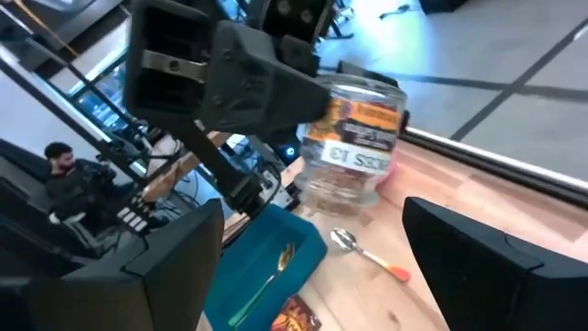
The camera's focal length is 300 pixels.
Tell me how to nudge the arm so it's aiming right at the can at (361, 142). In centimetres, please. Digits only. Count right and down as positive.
[1.8, -2.0]
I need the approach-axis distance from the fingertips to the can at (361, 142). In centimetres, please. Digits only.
2.5
